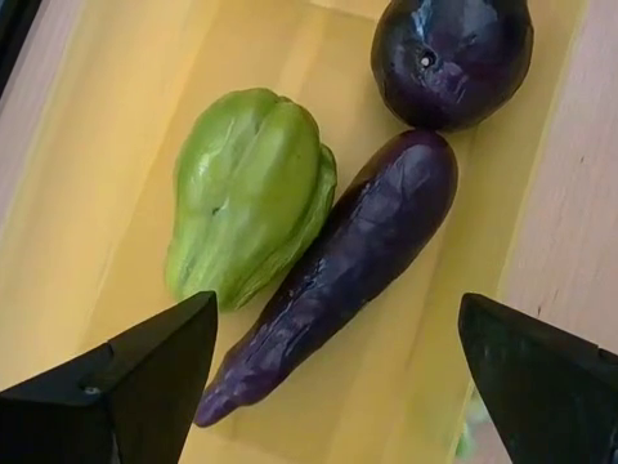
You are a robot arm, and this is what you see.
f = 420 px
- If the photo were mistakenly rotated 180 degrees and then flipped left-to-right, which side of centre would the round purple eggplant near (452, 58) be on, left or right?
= right
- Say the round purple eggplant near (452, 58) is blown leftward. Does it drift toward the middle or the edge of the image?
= the middle
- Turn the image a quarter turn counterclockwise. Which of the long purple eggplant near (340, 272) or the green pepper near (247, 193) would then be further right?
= the long purple eggplant
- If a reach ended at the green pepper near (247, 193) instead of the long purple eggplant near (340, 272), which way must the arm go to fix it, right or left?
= right
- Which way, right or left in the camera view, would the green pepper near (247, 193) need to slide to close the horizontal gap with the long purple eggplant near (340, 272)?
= right
